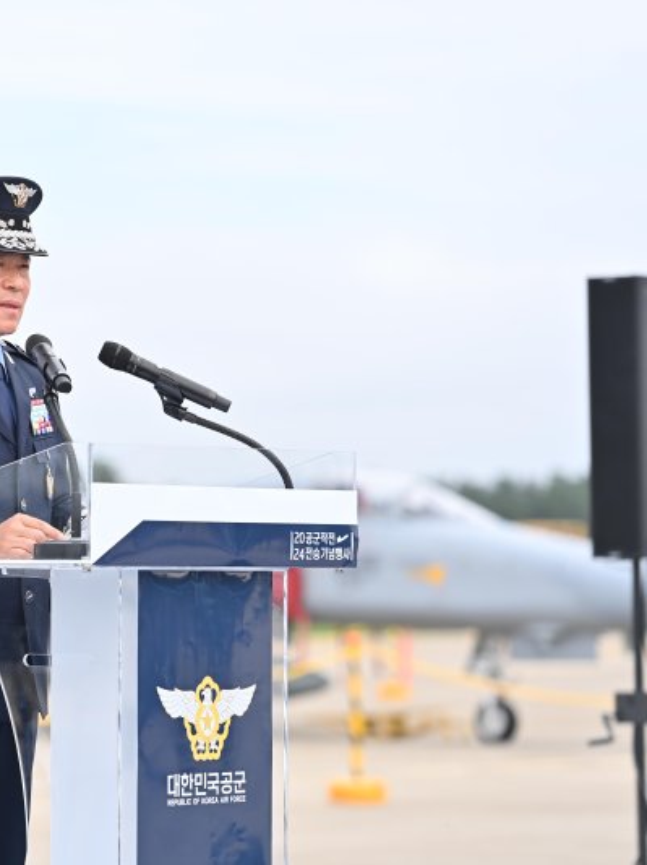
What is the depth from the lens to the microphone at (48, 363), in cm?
723.0
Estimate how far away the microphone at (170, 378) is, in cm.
655.9
